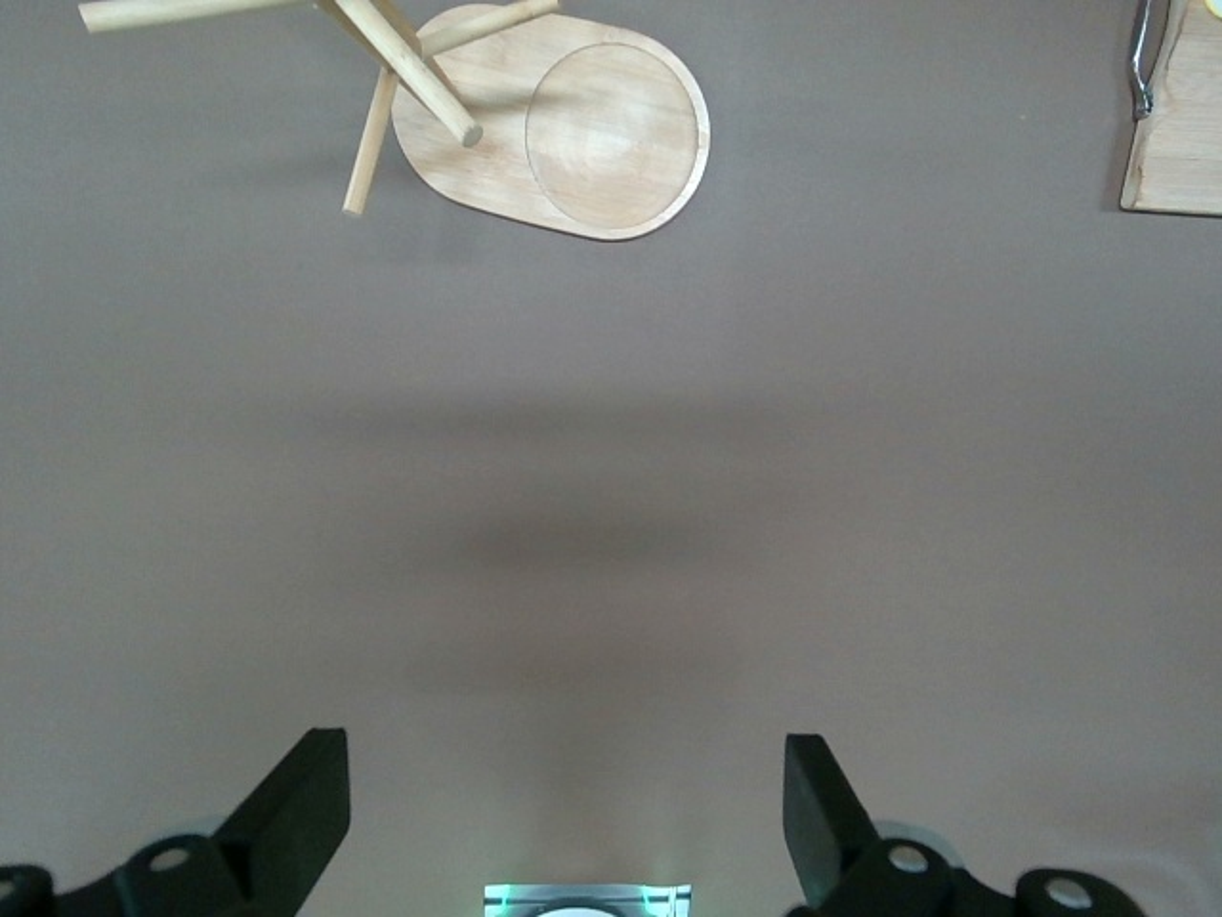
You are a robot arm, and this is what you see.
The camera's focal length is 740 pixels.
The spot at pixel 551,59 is 0.0 inches above the table.
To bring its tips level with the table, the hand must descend 16.4 inches.
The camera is 22.0 inches above the table.
